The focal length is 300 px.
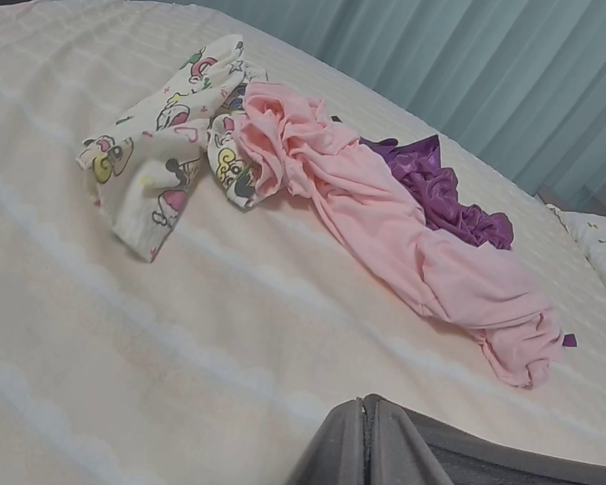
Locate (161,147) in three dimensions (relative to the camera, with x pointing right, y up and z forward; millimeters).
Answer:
(-109, 71, 221)

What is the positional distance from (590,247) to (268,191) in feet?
3.222

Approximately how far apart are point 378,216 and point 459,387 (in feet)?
0.579

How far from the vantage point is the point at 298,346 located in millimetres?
191

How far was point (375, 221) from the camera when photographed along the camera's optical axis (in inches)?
11.50

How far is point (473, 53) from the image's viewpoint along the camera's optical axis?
3.362 feet

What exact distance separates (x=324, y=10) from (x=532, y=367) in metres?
1.484

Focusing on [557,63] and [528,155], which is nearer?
[557,63]

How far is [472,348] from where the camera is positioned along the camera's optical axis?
9.50 inches

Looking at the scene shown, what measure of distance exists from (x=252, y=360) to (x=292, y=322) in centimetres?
4.1

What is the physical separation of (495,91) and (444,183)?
45.77 inches

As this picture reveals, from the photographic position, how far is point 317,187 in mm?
307

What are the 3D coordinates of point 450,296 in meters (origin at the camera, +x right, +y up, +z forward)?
(0.121, -0.045, 0.227)

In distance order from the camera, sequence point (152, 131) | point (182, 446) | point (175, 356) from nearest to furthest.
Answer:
point (182, 446), point (175, 356), point (152, 131)

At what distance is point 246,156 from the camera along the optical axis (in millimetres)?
268

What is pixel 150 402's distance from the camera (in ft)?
0.453

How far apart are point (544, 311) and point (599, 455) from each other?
19.7 centimetres

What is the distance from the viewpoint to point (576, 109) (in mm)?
928

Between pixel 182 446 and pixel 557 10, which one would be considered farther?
pixel 557 10

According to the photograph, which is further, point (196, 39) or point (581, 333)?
point (196, 39)

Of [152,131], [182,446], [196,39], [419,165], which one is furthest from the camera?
[196,39]

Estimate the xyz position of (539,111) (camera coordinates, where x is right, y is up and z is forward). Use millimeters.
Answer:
(1026, 610, 1016)

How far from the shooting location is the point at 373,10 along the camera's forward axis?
43.11 inches
